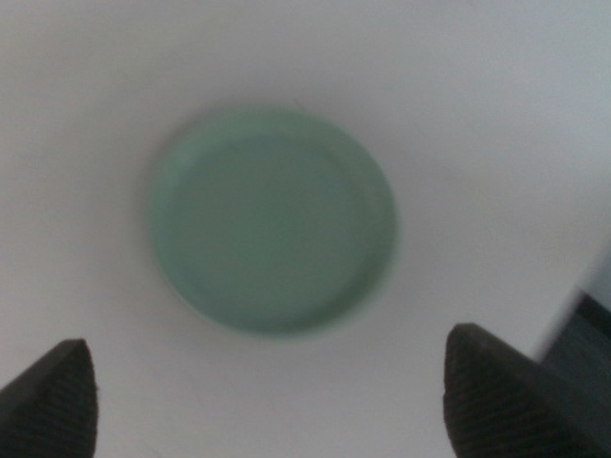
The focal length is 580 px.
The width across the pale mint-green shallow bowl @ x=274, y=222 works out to 19.4 cm.
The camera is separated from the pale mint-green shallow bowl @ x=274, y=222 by 46.1 cm.
